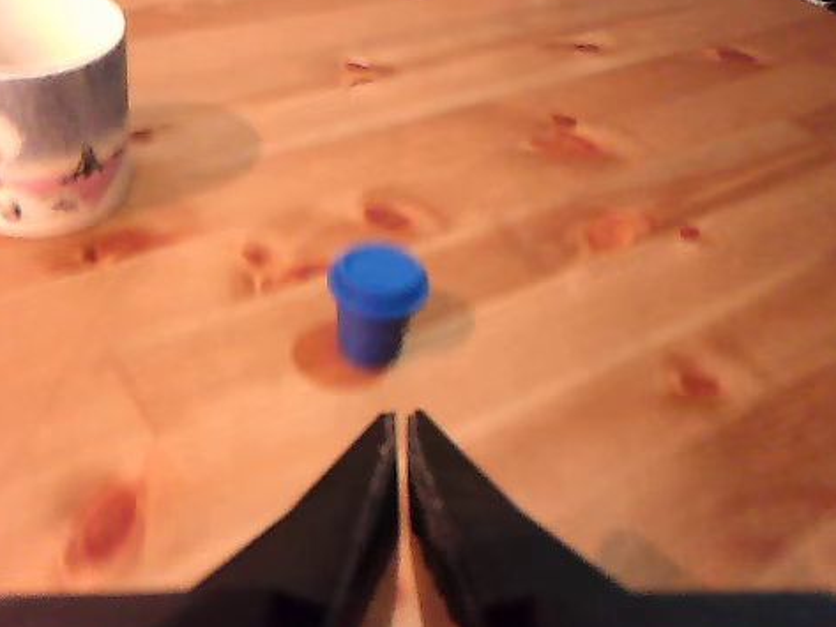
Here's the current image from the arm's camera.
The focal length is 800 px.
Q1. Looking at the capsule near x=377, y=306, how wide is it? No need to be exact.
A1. 1 inch

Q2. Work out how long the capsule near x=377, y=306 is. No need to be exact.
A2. 2 inches

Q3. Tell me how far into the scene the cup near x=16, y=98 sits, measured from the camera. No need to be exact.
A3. 11 inches

